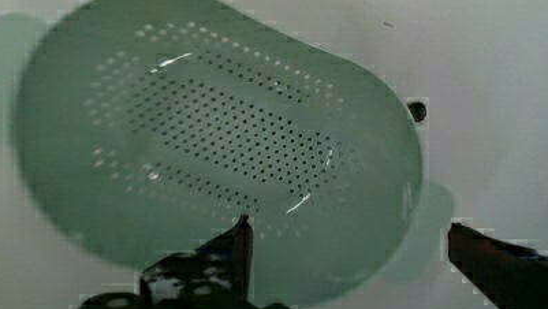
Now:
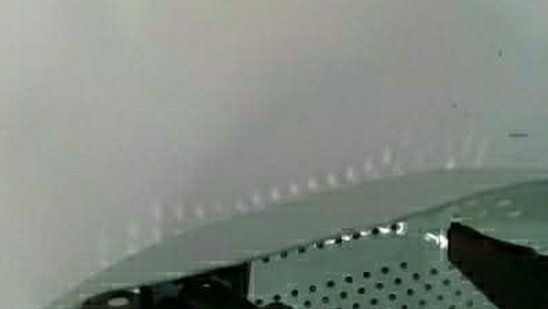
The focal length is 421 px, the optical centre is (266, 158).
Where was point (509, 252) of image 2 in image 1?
on the gripper
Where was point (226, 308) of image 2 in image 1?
on the gripper
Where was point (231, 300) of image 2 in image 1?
on the gripper
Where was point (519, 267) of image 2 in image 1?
on the gripper
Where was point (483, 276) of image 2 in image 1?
on the gripper
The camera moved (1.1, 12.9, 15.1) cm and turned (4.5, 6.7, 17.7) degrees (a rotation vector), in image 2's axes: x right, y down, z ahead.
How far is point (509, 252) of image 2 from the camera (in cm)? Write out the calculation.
In image 1: it moves with the camera, so can't triangulate
Estimated depth ≈ 13.3 cm
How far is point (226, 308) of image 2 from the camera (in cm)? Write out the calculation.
In image 1: it moves with the camera, so can't triangulate
Estimated depth ≈ 9.5 cm
